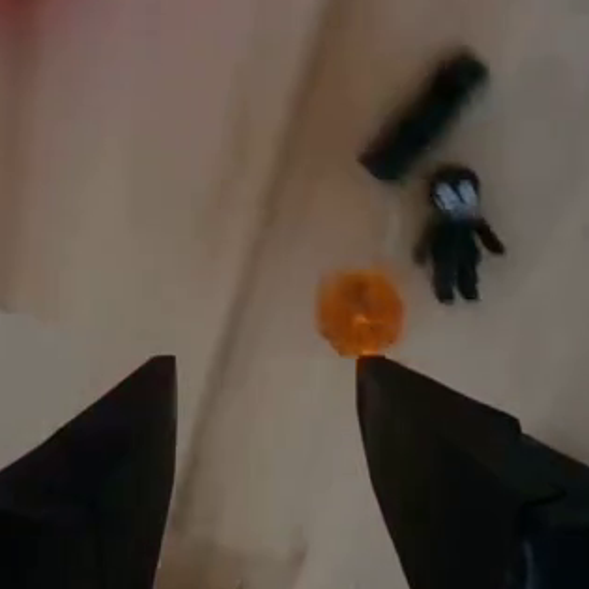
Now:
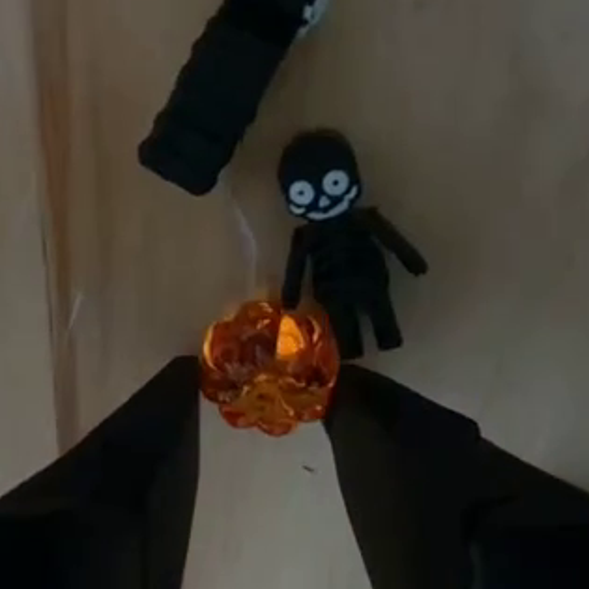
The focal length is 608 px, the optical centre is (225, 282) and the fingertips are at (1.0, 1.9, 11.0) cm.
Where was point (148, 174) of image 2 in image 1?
[357, 166]
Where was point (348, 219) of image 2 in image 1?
[469, 216]
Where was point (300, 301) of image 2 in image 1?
[425, 258]
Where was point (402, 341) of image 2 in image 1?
[483, 297]
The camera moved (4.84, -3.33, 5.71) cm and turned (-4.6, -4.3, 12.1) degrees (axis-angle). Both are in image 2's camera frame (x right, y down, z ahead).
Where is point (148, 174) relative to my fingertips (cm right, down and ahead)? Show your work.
Match in image 1: (357, 166)
Lens distortion: small
Corrected for the turn = (357, 166) rotated by (4.6, 4.3, -12.1) degrees = (375, 81)
Parallax in x = 375 - 148 = 227 px
Pixels from centre = 375 - 225 = 150 px
Depth = (focal length × move right - pixels from centre × move ahead) / parallax = (608 × 4.84 - 150 × 5.71) / 227 = (2942.72 - 856.5) / 227 = 2086.22 / 227 = 9.2 cm
Right of the camera = (x - centre x) × depth / focal length = (148 - 225) × 9.2 / 608 = -1.2 cm
Down from the camera = (y - centre y) × depth / focal length = (174 - 282) × 9.2 / 608 = -1.6 cm
Offset = (right, down, depth) - fingertips = (-1.2, -1.6, 9.2) - (1.0, 1.9, 11.0) = (-2.2, -3.5, -1.8) cm
Is that point where the fingertips would close? no
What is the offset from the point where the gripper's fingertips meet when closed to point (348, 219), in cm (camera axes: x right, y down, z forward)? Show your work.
Match in image 1: (469, 216)
Lens distortion: small
Corrected for the turn = (469, 216) rotated by (4.6, 4.3, -12.1) degrees = (502, 106)
Parallax in x = 502 - 348 = 154 px
Pixels from centre = 502 - 225 = 277 px
Depth = (focal length × move right - pixels from centre × move ahead) / parallax = (608 × 4.84 - 277 × 5.71) / 154 = (2942.72 - 1581.67) / 154 = 1361.05 / 154 = 8.8 cm
Right of the camera = (x - centre x) × depth / focal length = (348 - 225) × 8.8 / 608 = 1.8 cm
Down from the camera = (y - centre y) × depth / focal length = (219 - 282) × 8.8 / 608 = -0.9 cm
Offset = (right, down, depth) - fingertips = (1.8, -0.9, 8.8) - (1.0, 1.9, 11.0) = (0.8, -2.8, -2.2) cm
Is that point where the fingertips would close? no
